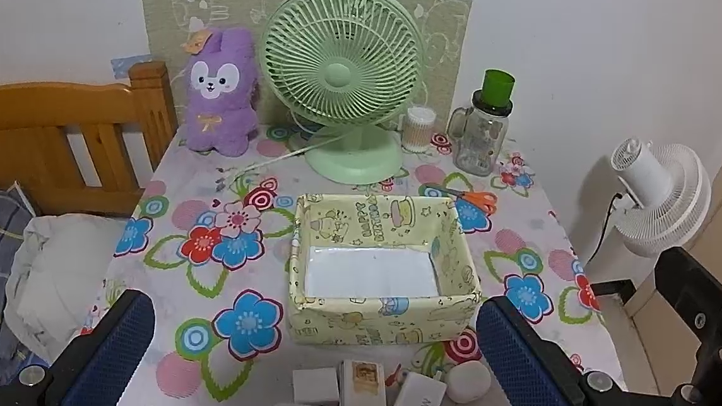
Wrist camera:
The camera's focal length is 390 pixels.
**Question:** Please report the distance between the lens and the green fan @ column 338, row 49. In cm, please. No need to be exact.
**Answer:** Looks like 45 centimetres.

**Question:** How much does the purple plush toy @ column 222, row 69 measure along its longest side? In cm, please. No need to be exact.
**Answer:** close to 22 centimetres

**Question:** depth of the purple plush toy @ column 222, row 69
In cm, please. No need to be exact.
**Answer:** Roughly 63 centimetres from the viewpoint.

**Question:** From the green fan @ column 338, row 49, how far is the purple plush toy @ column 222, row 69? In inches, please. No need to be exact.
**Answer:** The distance is about 10 inches.

